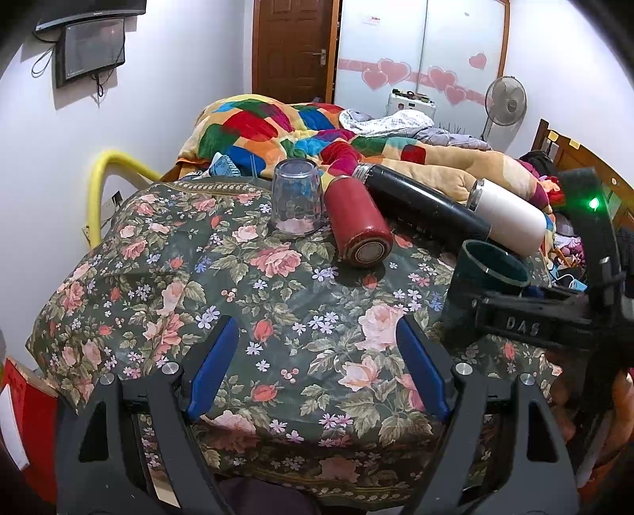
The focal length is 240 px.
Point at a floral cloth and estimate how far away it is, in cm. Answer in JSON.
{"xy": [320, 408], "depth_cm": 16.8}
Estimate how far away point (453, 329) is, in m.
0.216
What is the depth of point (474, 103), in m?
1.499
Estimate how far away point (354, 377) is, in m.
0.187
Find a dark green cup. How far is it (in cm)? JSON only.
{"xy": [494, 272], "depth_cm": 14.3}
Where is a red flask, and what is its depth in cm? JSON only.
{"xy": [361, 233], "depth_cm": 23.2}
